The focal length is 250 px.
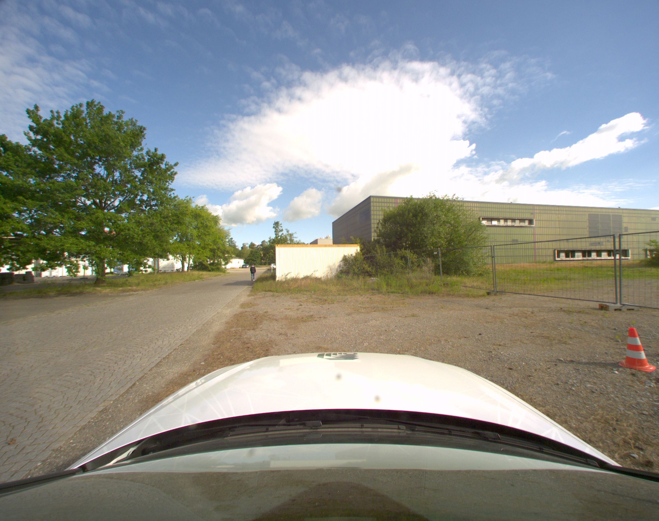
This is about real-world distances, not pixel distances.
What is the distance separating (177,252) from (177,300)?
2228 centimetres

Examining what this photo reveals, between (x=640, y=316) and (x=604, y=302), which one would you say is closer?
(x=640, y=316)

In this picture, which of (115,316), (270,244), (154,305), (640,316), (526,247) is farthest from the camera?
(270,244)

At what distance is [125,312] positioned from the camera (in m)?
8.29

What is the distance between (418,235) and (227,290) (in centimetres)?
1347

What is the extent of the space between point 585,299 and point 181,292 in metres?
17.6

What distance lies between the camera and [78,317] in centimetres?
769

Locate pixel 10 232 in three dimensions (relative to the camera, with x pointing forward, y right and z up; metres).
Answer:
(11.44, -15.02, 1.20)

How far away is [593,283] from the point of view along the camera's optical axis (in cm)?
1251

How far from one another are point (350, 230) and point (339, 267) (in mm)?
25971

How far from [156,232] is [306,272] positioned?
9.99 m

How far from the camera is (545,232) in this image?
4110cm

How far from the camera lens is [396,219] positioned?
2054cm

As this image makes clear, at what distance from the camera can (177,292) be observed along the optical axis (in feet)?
46.9

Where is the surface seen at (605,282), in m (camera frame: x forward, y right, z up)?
(12.77, 14.03, -1.20)

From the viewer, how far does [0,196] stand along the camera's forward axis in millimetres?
11748

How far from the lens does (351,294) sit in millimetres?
11155

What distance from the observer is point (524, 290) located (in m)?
10.6

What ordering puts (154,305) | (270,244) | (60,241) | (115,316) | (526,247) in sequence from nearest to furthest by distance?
(115,316) → (154,305) → (60,241) → (526,247) → (270,244)

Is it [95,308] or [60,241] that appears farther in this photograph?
[60,241]

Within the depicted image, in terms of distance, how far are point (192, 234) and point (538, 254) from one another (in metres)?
52.5

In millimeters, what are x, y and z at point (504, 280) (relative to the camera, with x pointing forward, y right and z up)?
(14101, 9751, -1203)

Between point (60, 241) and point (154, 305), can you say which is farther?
point (60, 241)
